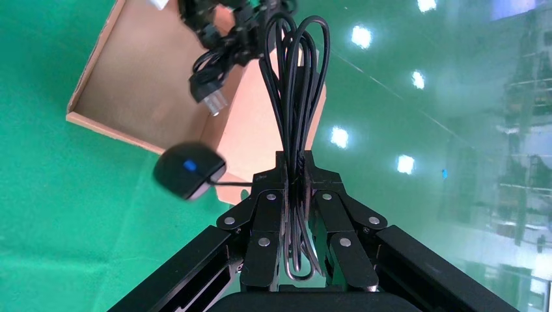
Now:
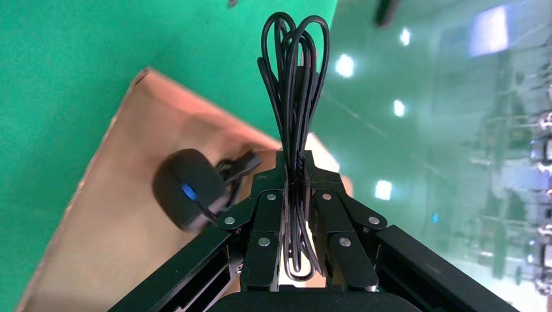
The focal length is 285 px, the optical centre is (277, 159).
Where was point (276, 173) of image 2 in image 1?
on the gripper
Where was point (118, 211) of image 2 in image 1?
[140, 71]
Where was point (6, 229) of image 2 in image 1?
[70, 67]
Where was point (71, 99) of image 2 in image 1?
out of view
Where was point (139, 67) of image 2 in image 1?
out of view
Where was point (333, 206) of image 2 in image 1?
on the gripper
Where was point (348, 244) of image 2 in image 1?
on the gripper
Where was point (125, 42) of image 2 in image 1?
out of view
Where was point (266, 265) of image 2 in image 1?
on the gripper
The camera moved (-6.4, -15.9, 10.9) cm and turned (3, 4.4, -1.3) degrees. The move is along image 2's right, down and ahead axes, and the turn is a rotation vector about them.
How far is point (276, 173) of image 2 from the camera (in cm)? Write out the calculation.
In image 1: it moves with the camera, so can't triangulate
Depth by eye ≈ 13.5 cm
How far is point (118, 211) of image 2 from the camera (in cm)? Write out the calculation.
In image 1: (140, 71)
Lens distortion: small
Without the rotation = (140, 71) rotated by (-3, -4.4, 1.3) degrees = (116, 80)
Disparity in y = 80 - 211 = -131 px
Pixels from centre = 80 - 159 = -79 px
Depth = (focal length × move down - pixels from centre × move ahead) / disparity = (285 × (-15.9) - (-79) × 10.9) / (-131) = (-4531.5 - (-861.1)) / (-131) = -3670.4 / (-131) = 28.0 cm
